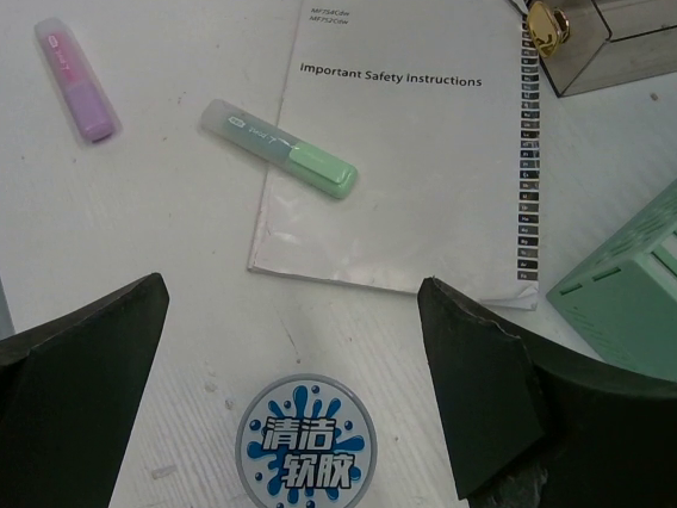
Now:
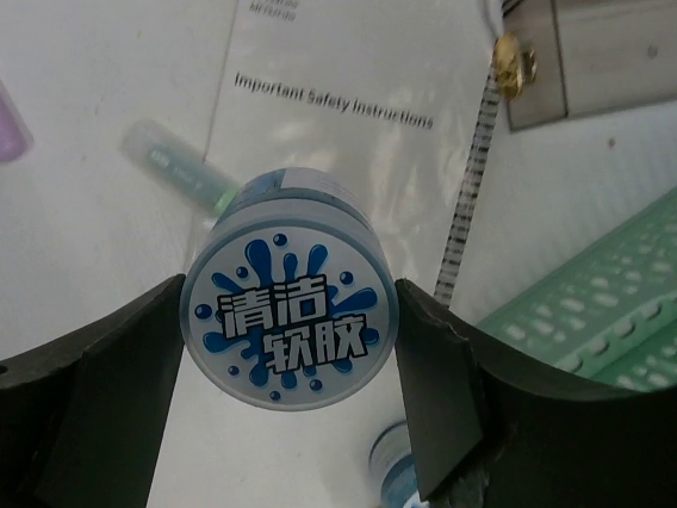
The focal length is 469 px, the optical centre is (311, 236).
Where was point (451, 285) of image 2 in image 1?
[534, 219]
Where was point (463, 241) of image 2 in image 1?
[535, 175]
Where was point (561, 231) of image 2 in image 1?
[633, 175]
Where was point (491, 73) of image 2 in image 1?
[525, 40]
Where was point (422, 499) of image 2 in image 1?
on the gripper
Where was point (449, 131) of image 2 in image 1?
[498, 86]
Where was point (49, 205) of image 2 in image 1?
[129, 178]
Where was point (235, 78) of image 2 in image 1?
[300, 66]
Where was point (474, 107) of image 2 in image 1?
[516, 65]
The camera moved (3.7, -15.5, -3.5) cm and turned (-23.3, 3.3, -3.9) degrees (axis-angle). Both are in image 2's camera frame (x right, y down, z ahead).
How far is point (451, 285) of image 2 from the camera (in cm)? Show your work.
Same point in image 1: (534, 219)
Lens distortion: small
Without the rotation = (534, 219) rotated by (23.3, -3.3, 3.9) degrees = (529, 33)
Disparity in y = 33 - 285 = -252 px
Pixels from centre = 33 - 236 = -203 px
Depth = (focal length * move down - pixels from centre * move ahead) / disparity = (469 * (-15.5) - (-203) * (-3.5)) / (-252) = (-7269.5 - 710.5) / (-252) = -7980 / (-252) = 31.7 cm
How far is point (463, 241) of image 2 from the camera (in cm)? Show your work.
Same point in image 1: (535, 175)
Lens distortion: small
Without the rotation = (535, 175) rotated by (23.3, -3.3, 3.9) degrees = (542, -20)
Disparity in y = -20 - 241 = -261 px
Pixels from centre = -20 - 236 = -256 px
Depth = (focal length * move down - pixels from centre * move ahead) / disparity = (469 * (-15.5) - (-256) * (-3.5)) / (-261) = (-7269.5 - 896) / (-261) = -8165.5 / (-261) = 31.3 cm
